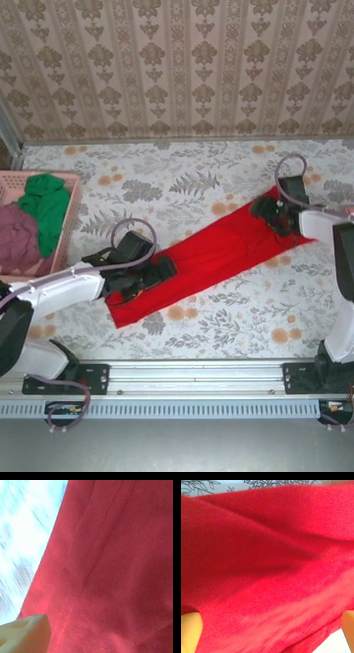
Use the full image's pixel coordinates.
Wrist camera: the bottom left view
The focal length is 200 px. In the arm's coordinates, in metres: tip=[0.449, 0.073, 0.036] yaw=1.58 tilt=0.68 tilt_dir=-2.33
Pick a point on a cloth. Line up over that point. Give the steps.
Cloth: pixel (165, 524)
Where the gripper would land: (128, 615)
Gap right in the image ≈ 0.019 m
Gap up in the image ≈ 0.045 m
Image right, in the arm's axes = (cos(yaw), sin(yaw)) = (cos(1.58), sin(1.58)) = (-0.009, 1.000)
Image up, in the arm's axes = (-sin(yaw), cos(yaw)) = (-1.000, -0.009)
Move = gap right · image right + gap up · image up = 0.019 · (-0.009, 1.000) + 0.045 · (-1.000, -0.009) = (-0.045, 0.019) m
New position = tip + move = (0.449, 0.073) + (-0.045, 0.019) = (0.404, 0.092) m
Distance to move = √((-0.045)² + 0.019²) = 0.049 m
Lined up to begin with (within 0.02 m)? 0.049 ≥ 0.02, so no
